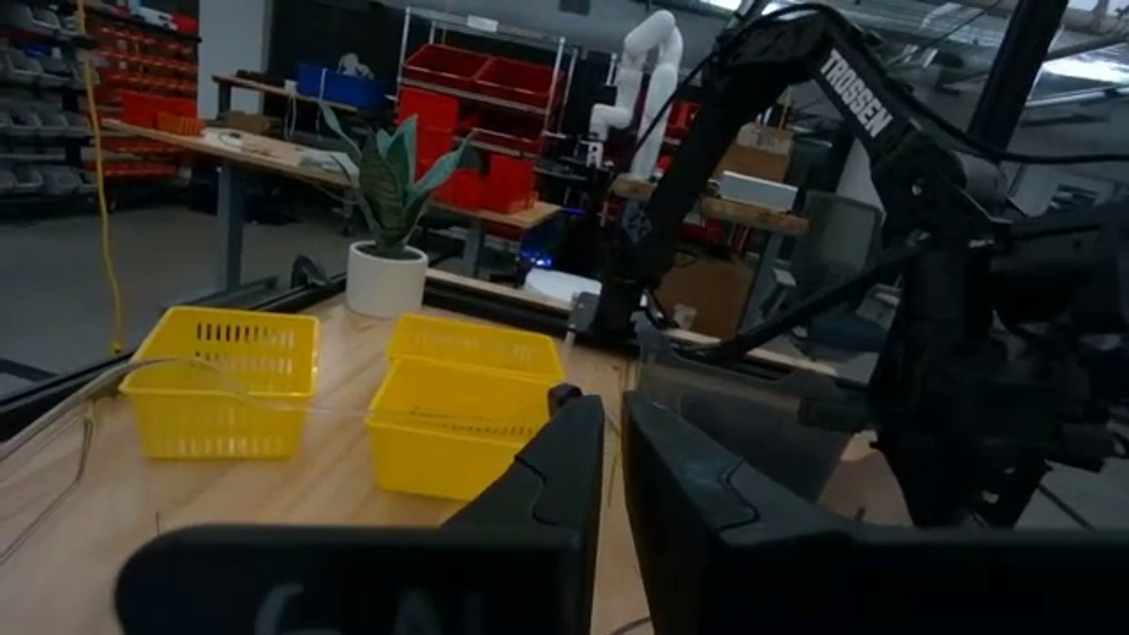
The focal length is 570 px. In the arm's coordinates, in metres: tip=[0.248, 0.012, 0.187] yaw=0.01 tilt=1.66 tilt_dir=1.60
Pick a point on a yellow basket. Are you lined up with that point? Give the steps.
Yellow basket: pixel (201, 422)
Going straight down, the gripper lands: below the image
Error right in the image ~ -0.217 m
Error up in the image ~ 0.235 m
Image right, in the arm's axes = (cos(yaw), sin(yaw)) = (cos(0.01), sin(0.01)) = (1.000, 0.010)
Image up, in the arm's axes = (-sin(yaw), cos(yaw)) = (-0.010, 1.000)
Move = error right * image right + error up * image up = -0.217 * (1.000, 0.010) + 0.235 * (-0.010, 1.000) = (-0.219, 0.233) m
Target = tip + move = (0.248, 0.012) + (-0.219, 0.233) = (0.029, 0.245) m
Distance to move = sqrt((-0.219)**2 + 0.233**2) = 0.320 m
Lined up (within 0.02 m)? 0.320 >= 0.02, so no
